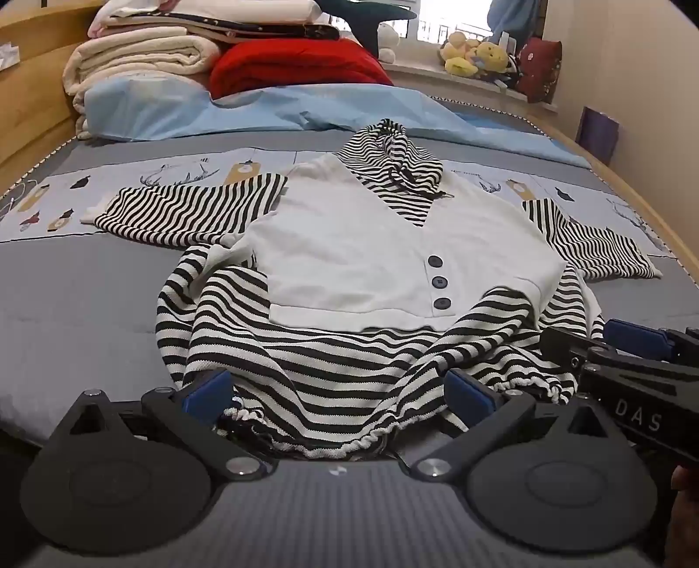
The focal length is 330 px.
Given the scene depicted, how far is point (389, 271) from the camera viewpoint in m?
0.40

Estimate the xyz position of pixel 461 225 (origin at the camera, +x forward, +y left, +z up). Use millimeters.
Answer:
(499, -199, 112)

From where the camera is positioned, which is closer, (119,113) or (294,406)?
(294,406)

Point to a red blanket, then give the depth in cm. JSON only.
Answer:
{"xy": [297, 60], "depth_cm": 75.6}

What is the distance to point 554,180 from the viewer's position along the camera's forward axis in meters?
0.74

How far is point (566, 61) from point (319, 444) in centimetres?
191.1

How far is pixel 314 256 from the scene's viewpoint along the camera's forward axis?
40.8cm

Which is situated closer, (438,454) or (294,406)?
(438,454)

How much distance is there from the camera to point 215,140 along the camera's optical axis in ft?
2.47

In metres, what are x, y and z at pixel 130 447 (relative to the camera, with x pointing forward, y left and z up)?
(0.057, 0.049, -0.036)

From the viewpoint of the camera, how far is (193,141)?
0.75 meters

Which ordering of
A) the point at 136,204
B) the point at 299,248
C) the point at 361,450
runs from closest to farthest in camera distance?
the point at 361,450 < the point at 299,248 < the point at 136,204

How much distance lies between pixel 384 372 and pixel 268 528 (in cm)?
24.2

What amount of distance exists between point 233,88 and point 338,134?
382mm

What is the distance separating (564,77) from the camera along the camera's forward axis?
106.9 cm

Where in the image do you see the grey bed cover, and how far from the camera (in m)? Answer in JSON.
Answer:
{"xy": [79, 296], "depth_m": 0.345}

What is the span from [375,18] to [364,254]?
0.99m

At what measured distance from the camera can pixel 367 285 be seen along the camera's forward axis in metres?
0.38

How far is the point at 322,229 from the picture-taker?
46.1 cm

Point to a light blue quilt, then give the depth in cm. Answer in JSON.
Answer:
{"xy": [270, 105], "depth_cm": 82.3}
